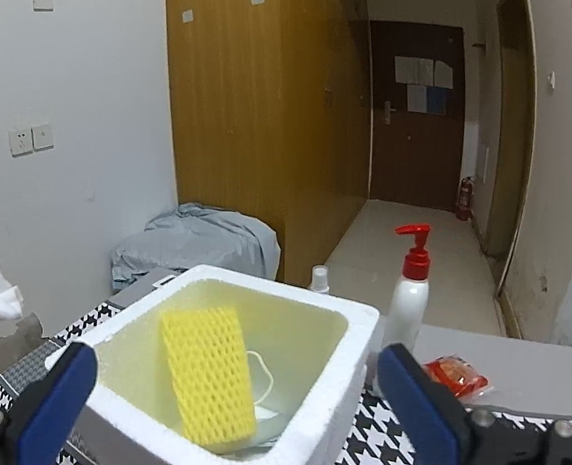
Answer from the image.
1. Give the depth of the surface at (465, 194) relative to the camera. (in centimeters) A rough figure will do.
About 318 cm
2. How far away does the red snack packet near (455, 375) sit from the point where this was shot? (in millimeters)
About 347 mm
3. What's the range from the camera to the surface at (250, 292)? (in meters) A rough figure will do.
About 0.28 m
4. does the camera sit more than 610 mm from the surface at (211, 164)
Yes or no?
Yes
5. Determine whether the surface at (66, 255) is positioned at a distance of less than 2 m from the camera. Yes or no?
Yes
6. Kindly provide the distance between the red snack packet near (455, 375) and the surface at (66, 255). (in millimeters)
About 1255 mm
